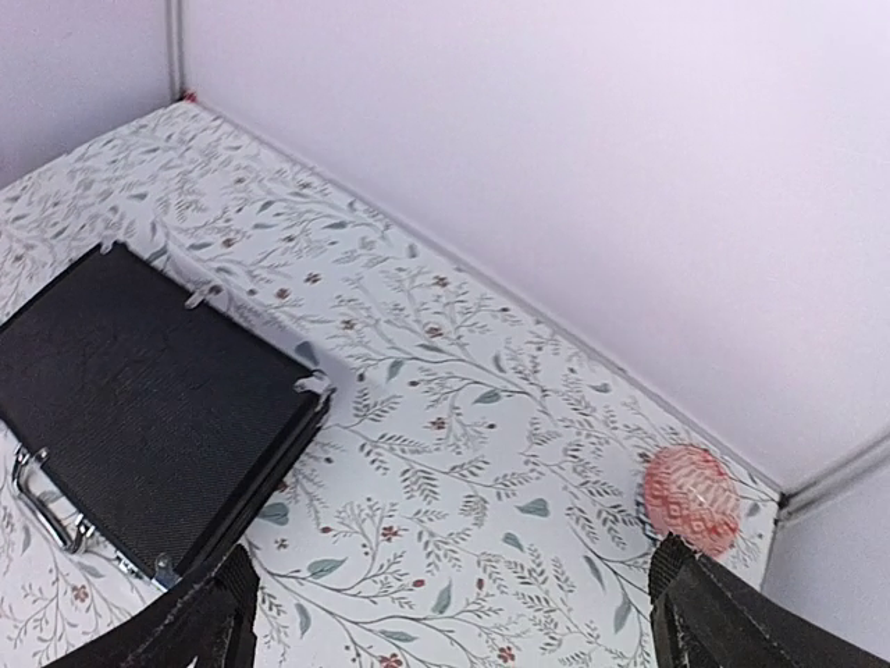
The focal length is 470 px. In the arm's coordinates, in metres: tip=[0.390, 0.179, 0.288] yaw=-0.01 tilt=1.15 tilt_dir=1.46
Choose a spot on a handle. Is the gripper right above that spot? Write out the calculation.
Handle: at (73, 543)
Going straight down, the gripper lands at: (369, 637)
Error right in the image ≈ -0.249 m
Error up in the image ≈ 0.028 m
Image right, in the arm's axes = (cos(yaw), sin(yaw)) = (cos(-0.01), sin(-0.01)) = (1.000, -0.010)
Image up, in the arm's axes = (-sin(yaw), cos(yaw)) = (0.010, 1.000)
Move = error right * image right + error up * image up = -0.249 * (1.000, -0.010) + 0.028 * (0.010, 1.000) = (-0.249, 0.030) m
New position = tip + move = (0.390, 0.179) + (-0.249, 0.030) = (0.141, 0.209) m
Length of the move = sqrt((-0.249)^2 + 0.030^2) = 0.251 m
Lined up (within 0.02 m)? 0.251 >= 0.02, so no
